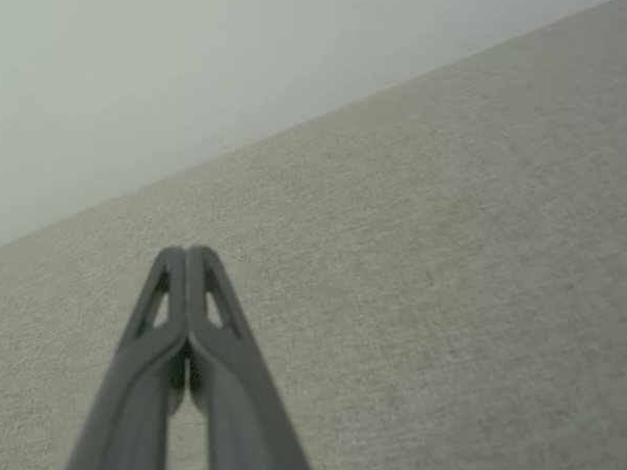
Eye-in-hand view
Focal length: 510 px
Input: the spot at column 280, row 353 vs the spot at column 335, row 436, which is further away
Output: the spot at column 280, row 353
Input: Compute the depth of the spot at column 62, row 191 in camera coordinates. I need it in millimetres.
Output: Maybe 623 millimeters.
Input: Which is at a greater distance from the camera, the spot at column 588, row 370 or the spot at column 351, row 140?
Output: The more distant is the spot at column 351, row 140.
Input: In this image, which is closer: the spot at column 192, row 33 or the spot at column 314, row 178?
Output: The spot at column 314, row 178 is in front.
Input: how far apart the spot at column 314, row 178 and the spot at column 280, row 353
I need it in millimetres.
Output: Estimated: 146 millimeters.
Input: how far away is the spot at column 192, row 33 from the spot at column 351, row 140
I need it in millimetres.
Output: I'd say 275 millimeters.
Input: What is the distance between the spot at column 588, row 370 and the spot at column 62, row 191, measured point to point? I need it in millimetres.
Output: I'd say 607 millimeters.
